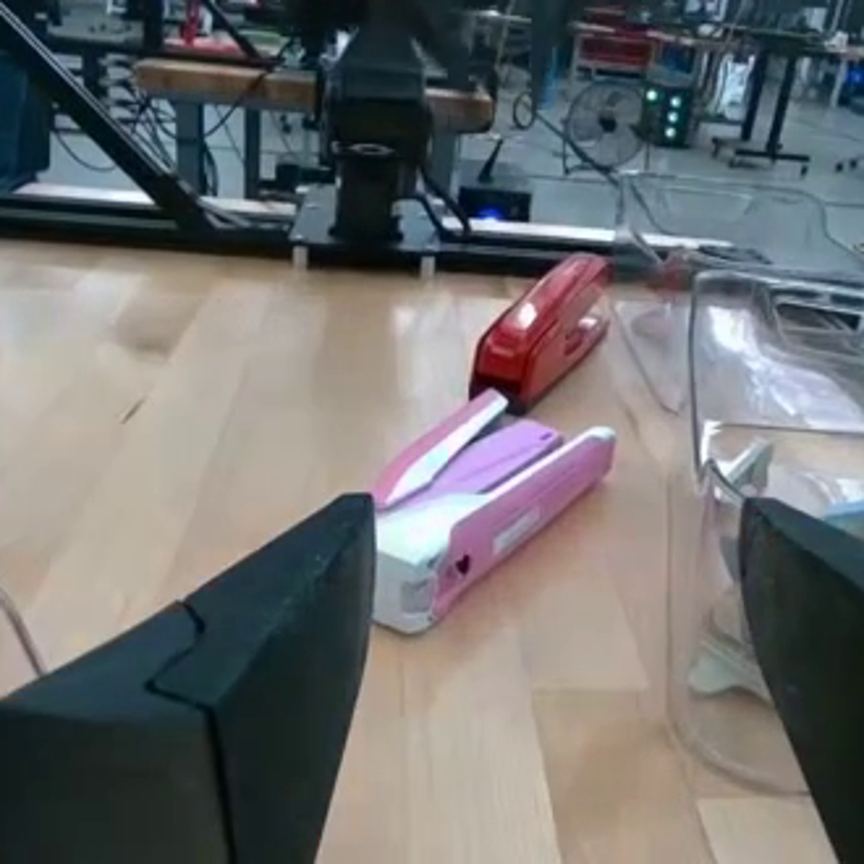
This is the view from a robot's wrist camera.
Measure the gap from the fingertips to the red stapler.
410mm
